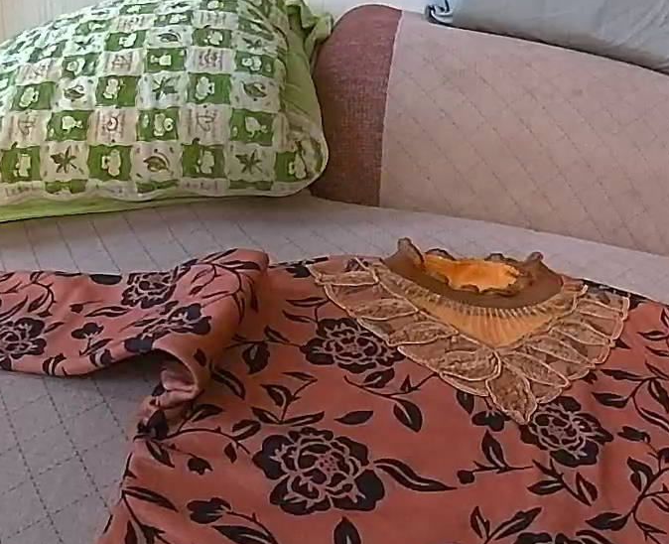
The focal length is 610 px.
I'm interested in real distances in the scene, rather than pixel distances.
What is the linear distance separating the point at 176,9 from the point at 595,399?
2.016ft

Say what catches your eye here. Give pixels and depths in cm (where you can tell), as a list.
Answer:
- pink bolster [572,142]: 68.8 cm
- green checked pillow [105,102]: 59.0 cm
- lace collar [519,374]

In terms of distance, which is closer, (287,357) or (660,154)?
(287,357)

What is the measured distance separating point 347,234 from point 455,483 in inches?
13.45

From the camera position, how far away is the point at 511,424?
39.9 centimetres

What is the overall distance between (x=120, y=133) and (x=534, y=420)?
0.475 m

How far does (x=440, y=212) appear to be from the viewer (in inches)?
28.77

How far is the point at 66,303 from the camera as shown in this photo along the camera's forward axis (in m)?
0.495

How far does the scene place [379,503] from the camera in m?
0.334

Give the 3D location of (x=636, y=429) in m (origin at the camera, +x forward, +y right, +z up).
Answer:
(0.405, 0.226, -0.109)

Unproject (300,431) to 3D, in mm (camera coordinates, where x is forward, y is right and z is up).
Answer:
(380, -22, -101)

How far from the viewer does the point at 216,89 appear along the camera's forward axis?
23.63 inches

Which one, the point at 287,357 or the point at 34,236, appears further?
the point at 34,236

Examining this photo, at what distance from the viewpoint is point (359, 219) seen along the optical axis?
674mm

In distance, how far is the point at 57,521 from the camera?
0.309 metres

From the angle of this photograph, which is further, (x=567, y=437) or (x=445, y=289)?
(x=445, y=289)

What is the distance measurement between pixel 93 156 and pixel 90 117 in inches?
1.66

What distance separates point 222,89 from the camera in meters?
0.601
